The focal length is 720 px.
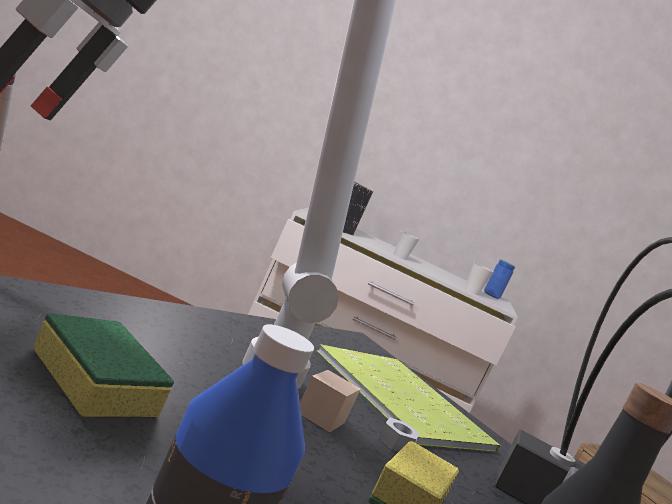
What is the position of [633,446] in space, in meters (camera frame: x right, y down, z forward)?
(0.175, 0.114, 0.413)

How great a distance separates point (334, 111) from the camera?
2.520 ft

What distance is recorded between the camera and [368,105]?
30.24 inches

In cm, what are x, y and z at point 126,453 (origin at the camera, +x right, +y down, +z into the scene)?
(-16.1, 15.6, 56.2)

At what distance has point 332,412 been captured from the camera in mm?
760

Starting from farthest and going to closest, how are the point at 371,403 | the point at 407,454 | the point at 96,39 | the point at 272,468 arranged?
the point at 371,403 → the point at 96,39 → the point at 407,454 → the point at 272,468

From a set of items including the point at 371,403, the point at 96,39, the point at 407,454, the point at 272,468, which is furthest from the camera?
the point at 371,403

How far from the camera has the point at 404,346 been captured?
2.338m

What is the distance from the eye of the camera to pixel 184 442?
37.7 centimetres

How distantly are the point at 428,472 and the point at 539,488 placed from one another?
0.658ft

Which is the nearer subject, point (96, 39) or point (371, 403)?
point (96, 39)

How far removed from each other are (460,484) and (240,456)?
477mm

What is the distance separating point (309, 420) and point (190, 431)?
40.5 centimetres

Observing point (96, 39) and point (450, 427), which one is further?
point (450, 427)

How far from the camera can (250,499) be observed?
37.1 centimetres

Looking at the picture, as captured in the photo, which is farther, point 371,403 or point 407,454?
point 371,403

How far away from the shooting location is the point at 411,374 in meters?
1.056

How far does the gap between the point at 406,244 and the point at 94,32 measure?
67.28 inches

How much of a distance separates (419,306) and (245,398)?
1850 millimetres

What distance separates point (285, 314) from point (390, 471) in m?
0.238

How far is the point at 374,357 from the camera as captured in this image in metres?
1.057

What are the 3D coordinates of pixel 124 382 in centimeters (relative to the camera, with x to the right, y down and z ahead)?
(-17.3, 10.7, 59.5)

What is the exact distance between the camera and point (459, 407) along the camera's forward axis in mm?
1041
